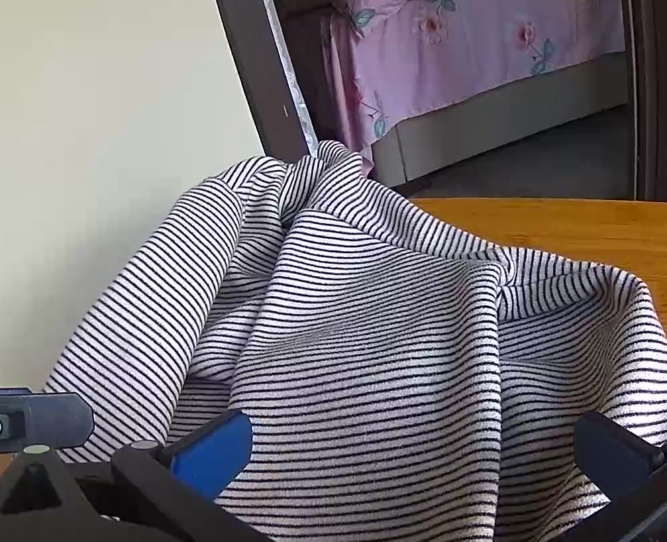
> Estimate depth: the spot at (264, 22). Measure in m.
0.527
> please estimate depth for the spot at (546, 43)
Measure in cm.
127.7
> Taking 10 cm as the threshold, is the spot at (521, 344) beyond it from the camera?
yes
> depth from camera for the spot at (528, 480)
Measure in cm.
14.1
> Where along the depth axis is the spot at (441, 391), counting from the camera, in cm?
16.2
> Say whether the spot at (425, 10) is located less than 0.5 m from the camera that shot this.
no
